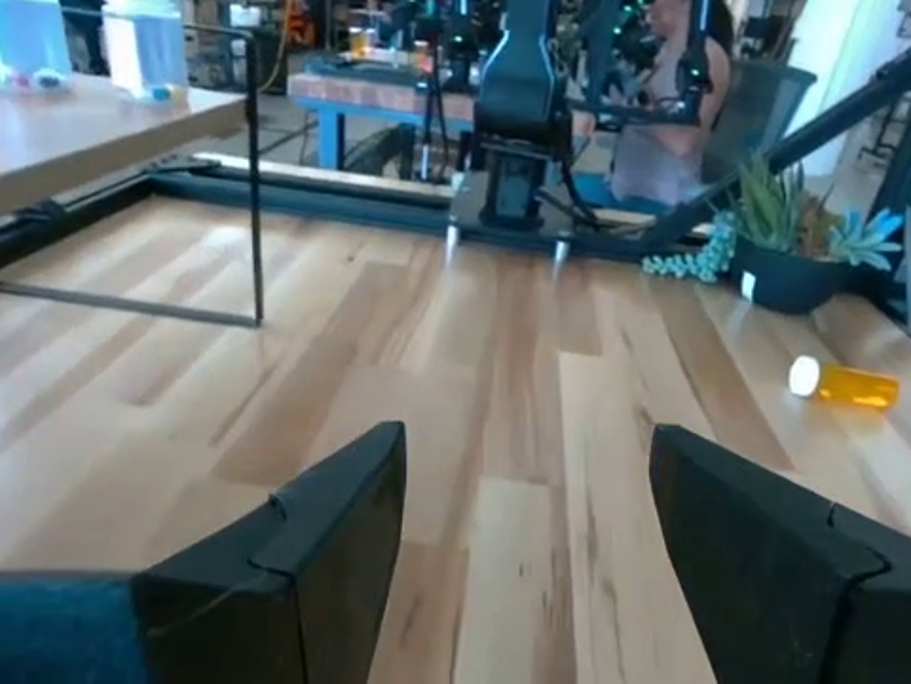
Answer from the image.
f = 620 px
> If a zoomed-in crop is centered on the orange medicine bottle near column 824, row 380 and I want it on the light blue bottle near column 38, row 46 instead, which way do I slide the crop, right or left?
Left
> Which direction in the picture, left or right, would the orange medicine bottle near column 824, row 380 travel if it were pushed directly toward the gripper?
Left
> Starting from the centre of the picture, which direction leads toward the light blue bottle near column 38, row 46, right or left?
Left
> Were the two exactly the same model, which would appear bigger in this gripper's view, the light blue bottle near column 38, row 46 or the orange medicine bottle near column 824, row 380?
The light blue bottle
